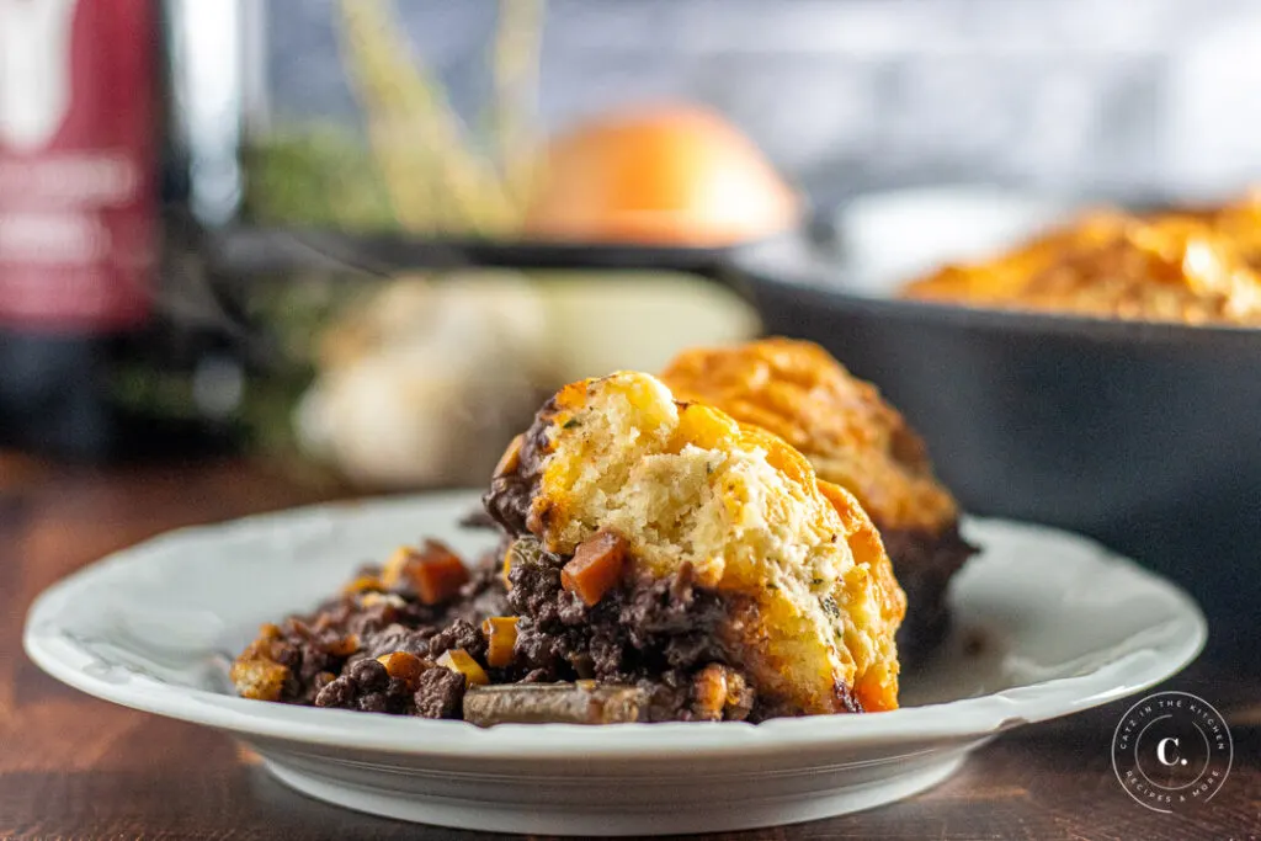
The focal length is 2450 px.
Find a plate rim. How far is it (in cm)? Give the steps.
Position in the image: (596, 738)
Opposite edges: (32, 659), (1170, 676)
Size in pixels = sqrt((1170 - 32)**2 + (676 - 659)**2) = 1138 px
Actual size ~ 18.5 cm
Distance = focal length * actual size / size in pixels = 2450 * 18.5 / 1138 = 39.8 cm
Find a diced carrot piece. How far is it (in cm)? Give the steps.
Position in the image: (427, 571)
Opposite edges: (386, 564), (468, 579)
Size in pixels = sqrt((468 - 386)**2 + (579 - 564)**2) = 83 px
Actual size ~ 1.7 cm
Distance = focal length * actual size / size in pixels = 2450 * 1.7 / 83 = 50.2 cm
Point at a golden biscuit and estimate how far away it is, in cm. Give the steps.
Position in the image: (718, 531)
Opposite edges: (539, 414), (895, 655)
Size in pixels = sqrt((895 - 539)**2 + (655 - 414)**2) = 430 px
Actual size ~ 7.5 cm
Distance = focal length * actual size / size in pixels = 2450 * 7.5 / 430 = 42.7 cm
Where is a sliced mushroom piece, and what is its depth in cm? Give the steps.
Position in the image: (554, 703)
Opposite edges: (464, 704), (645, 702)
Size in pixels = sqrt((645 - 464)**2 + (704 - 702)**2) = 181 px
Actual size ~ 3.1 cm
Distance = focal length * actual size / size in pixels = 2450 * 3.1 / 181 = 42.0 cm
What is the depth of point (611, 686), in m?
0.415
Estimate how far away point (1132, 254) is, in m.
0.623
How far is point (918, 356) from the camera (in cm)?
58.7
